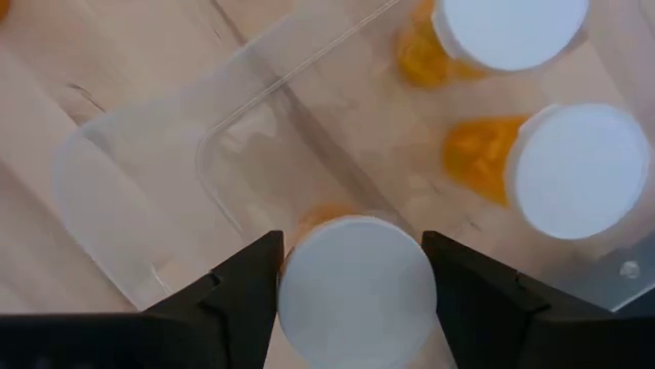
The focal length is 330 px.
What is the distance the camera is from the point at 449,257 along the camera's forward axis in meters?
0.086

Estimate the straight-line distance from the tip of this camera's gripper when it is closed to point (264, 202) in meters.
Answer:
0.079

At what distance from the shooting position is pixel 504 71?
0.316 feet

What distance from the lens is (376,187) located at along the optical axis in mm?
176

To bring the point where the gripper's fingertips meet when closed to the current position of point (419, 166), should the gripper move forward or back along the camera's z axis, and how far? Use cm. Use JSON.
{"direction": "forward", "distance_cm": 6.6}

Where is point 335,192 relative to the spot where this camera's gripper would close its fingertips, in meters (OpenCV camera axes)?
(-0.005, -0.015, 0.067)

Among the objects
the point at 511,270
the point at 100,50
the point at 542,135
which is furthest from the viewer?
the point at 100,50

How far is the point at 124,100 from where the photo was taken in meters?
0.163

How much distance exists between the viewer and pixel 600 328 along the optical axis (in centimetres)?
4.6

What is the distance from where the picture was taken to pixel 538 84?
6.70 inches

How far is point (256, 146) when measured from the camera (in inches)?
6.69

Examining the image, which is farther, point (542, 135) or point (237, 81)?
point (237, 81)

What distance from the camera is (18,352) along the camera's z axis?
36mm

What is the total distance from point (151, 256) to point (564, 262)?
0.757 ft

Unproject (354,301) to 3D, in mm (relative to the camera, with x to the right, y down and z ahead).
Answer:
(8, 30, 86)

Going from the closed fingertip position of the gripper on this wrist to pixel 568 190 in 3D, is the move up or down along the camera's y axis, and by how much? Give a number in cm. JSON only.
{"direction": "up", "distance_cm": 1.7}

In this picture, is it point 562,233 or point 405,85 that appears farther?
point 405,85

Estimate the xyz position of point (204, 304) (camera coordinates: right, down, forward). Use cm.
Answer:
(-2.2, 2.2, 6.0)

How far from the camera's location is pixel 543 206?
102 mm

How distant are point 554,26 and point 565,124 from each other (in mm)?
28

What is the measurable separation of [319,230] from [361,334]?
0.098ft

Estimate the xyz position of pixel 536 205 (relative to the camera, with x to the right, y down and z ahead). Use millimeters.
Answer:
(66, 6, 102)

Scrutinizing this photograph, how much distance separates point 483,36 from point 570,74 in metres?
0.112

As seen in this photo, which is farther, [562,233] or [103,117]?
[103,117]

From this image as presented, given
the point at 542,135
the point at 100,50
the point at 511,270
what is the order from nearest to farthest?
1. the point at 511,270
2. the point at 542,135
3. the point at 100,50

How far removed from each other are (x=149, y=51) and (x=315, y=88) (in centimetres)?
8.3

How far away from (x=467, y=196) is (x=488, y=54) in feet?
0.325
